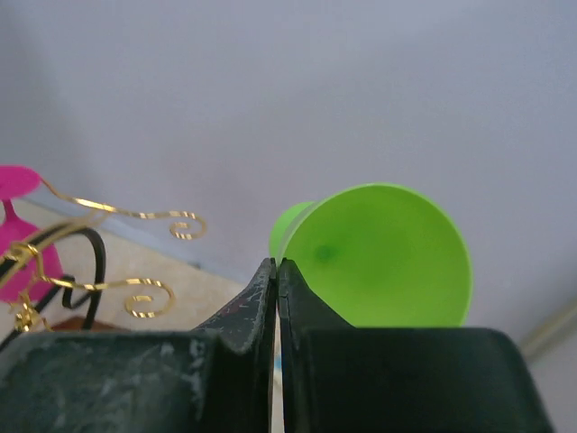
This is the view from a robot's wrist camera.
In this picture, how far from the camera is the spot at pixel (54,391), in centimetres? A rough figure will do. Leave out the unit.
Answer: 3
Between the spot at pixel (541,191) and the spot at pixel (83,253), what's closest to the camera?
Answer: spot at pixel (541,191)
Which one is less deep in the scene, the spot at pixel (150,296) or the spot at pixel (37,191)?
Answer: spot at pixel (150,296)
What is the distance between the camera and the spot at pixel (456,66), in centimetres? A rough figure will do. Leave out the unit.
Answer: 45
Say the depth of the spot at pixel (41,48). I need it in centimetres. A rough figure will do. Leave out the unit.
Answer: 56
